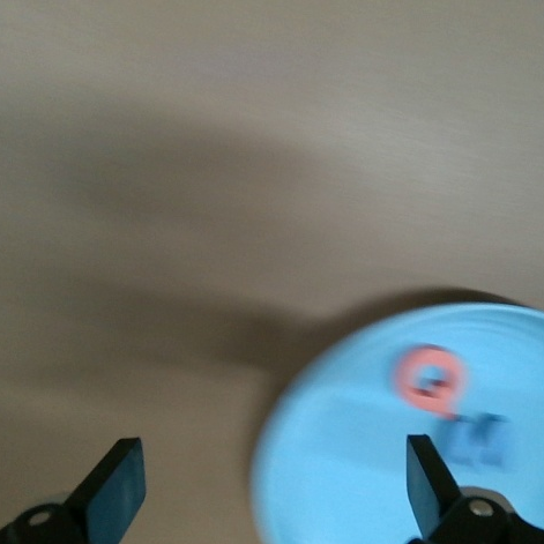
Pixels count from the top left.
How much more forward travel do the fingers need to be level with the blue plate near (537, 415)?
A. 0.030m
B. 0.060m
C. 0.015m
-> B.
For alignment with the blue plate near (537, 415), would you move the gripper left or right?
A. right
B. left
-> A.
